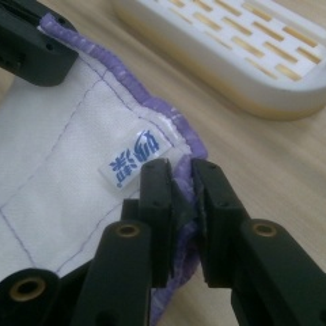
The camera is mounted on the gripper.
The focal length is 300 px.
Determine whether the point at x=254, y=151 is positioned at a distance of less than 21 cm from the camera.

yes

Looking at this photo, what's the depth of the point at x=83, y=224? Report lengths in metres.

0.113 m

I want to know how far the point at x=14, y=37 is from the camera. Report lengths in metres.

0.096 m

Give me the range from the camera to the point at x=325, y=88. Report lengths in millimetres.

144 mm

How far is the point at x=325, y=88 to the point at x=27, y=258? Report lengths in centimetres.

15.5 cm

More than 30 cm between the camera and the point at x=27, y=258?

no

